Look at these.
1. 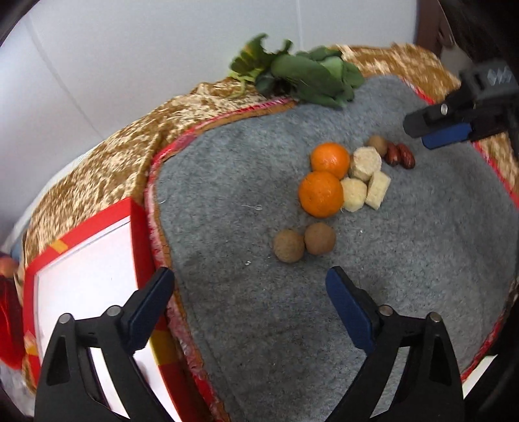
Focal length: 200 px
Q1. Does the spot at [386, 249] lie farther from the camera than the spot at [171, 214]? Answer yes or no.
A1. No

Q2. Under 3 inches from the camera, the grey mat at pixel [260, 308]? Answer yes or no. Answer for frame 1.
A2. No

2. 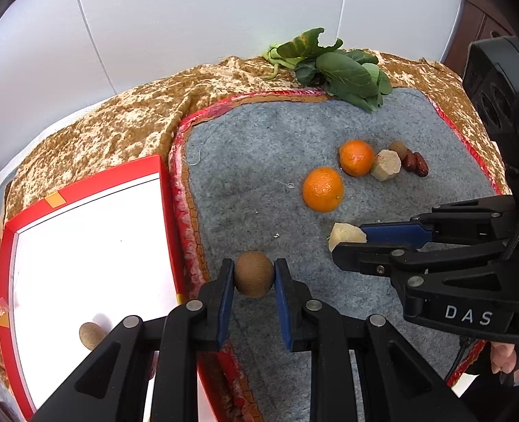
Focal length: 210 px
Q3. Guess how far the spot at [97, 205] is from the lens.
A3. 6.4 inches

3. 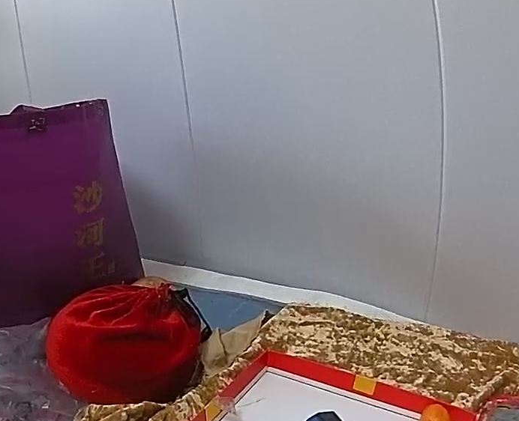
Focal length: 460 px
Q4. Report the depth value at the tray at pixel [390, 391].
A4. 18.3 inches

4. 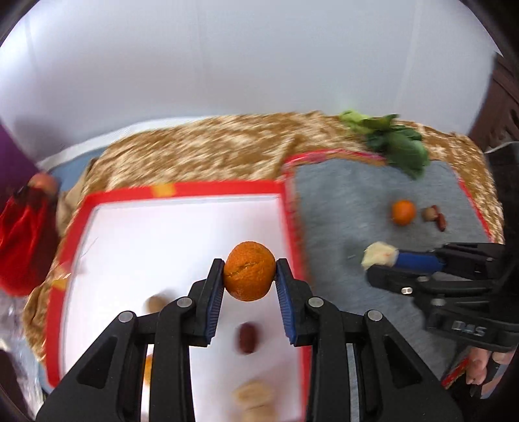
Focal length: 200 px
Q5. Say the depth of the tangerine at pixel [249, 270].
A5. 4.0 inches

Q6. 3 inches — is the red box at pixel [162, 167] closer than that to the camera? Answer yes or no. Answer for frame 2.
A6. No

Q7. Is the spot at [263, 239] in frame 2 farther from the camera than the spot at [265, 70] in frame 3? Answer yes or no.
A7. No

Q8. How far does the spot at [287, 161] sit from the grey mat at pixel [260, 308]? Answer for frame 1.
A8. 5.0 inches

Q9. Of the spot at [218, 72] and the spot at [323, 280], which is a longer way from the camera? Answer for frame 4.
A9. The spot at [218, 72]

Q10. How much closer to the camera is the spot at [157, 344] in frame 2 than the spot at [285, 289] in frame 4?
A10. 1.1 inches

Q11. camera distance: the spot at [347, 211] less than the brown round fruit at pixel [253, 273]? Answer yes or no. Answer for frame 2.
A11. No

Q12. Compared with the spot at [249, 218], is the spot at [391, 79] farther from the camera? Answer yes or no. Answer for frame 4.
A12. Yes

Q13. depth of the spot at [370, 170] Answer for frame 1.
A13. 5.7 inches

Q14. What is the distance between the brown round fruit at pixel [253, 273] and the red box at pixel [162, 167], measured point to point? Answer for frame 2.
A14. 4.5 inches

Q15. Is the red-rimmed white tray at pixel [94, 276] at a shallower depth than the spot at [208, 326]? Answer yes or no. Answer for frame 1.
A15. No

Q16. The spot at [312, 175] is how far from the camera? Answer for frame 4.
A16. 9.3 inches

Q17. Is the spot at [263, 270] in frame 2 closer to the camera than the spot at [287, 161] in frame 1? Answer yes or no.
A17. Yes

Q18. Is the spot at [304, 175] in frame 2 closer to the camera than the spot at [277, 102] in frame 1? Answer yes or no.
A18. Yes

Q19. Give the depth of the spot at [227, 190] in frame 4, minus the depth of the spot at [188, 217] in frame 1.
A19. 2.5 inches

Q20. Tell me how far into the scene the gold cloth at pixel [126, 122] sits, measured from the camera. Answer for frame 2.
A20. 8.1 inches

